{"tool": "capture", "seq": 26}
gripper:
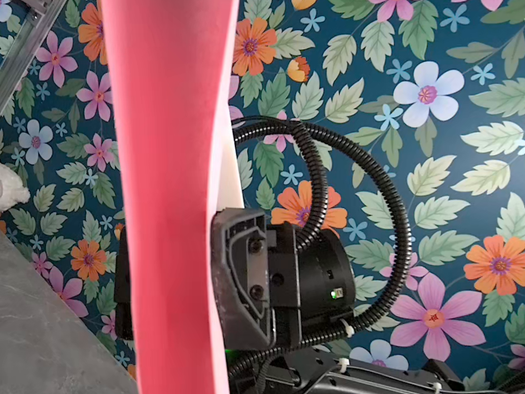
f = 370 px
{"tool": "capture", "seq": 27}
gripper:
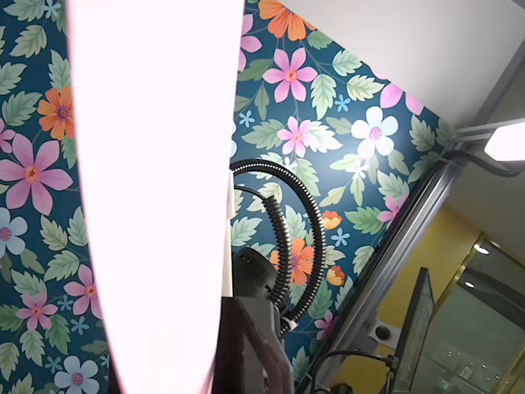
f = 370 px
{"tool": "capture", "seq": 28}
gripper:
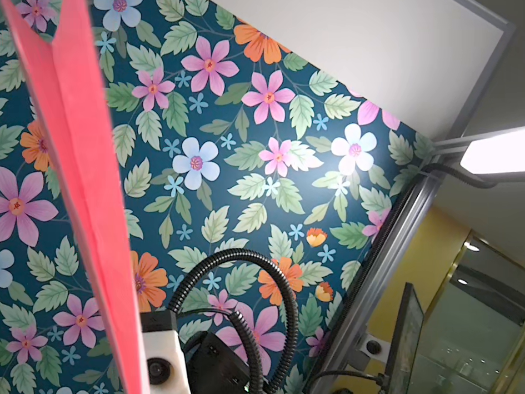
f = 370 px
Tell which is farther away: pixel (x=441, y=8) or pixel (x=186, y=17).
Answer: pixel (x=441, y=8)
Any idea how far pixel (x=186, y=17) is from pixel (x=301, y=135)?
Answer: around 289 millimeters
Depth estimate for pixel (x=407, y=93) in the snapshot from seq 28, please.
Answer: around 810 millimeters
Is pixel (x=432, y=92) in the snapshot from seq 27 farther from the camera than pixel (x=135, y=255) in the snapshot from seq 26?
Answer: yes
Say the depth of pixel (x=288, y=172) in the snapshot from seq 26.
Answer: around 701 millimeters
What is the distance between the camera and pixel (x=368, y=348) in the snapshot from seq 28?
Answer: around 753 millimeters
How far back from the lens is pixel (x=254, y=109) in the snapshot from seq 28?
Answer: around 715 millimeters
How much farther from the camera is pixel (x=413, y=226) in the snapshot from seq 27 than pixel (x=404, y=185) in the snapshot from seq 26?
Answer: 105 millimeters
